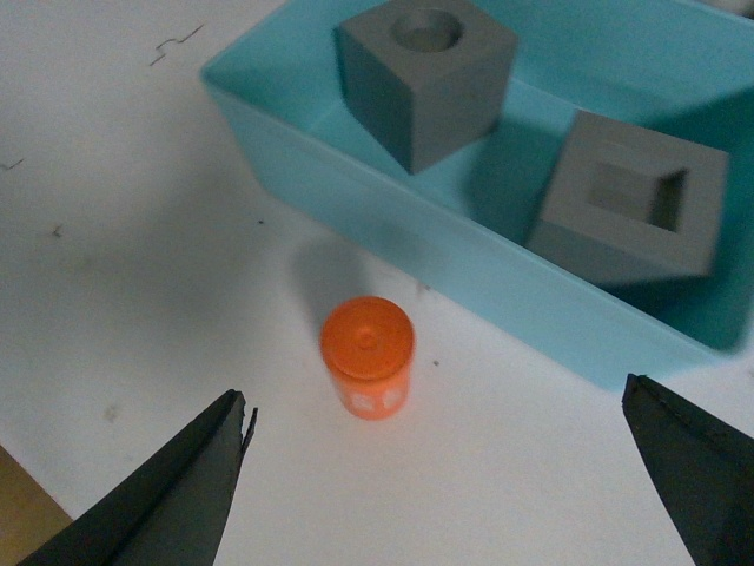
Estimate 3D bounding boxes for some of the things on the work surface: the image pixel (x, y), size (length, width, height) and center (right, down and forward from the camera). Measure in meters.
orange cylinder: [368, 342], [0.045, 0.044, 0.084], [-0.004, 0.048, 0.261] m

